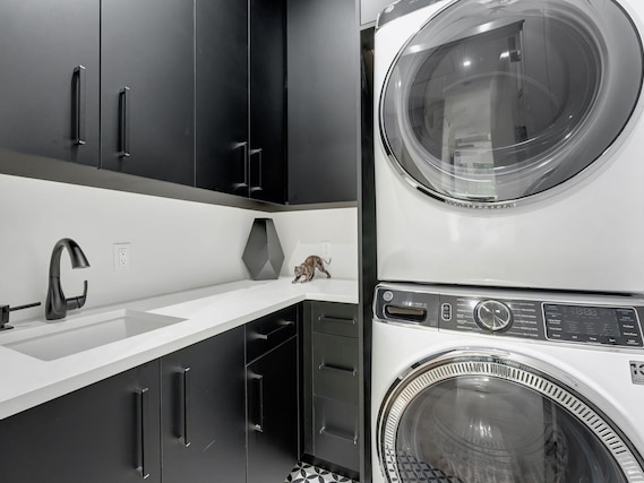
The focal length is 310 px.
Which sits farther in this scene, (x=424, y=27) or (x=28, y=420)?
(x=424, y=27)

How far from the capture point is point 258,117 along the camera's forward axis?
5.27ft

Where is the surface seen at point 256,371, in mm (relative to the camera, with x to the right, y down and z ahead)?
(-259, 510, 1199)

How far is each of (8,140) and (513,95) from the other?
122 centimetres

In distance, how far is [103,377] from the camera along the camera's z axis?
0.69 metres

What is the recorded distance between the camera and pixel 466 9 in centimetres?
80

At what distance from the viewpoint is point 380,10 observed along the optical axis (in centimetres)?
100

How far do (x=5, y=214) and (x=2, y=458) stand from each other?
77 centimetres

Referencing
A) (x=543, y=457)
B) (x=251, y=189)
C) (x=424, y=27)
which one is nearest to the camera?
(x=543, y=457)

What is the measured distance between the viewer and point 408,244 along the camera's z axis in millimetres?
884

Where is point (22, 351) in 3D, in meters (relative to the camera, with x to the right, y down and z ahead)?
(-0.88, 0.32, 0.89)

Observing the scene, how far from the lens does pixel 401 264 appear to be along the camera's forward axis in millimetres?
900

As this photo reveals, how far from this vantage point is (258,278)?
192 centimetres

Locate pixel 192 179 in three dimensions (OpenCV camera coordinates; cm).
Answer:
(-52, -25, 122)

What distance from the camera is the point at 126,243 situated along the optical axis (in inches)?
51.9

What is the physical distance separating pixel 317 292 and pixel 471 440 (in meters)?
0.89

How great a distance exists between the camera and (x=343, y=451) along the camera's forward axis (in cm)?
145

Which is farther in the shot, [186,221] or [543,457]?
[186,221]

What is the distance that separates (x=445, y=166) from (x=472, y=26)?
359 millimetres

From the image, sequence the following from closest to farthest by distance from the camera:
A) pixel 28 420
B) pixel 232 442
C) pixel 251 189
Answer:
pixel 28 420, pixel 232 442, pixel 251 189

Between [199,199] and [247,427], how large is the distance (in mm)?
1068

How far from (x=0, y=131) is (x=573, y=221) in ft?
4.37

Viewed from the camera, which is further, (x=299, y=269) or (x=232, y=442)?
(x=299, y=269)
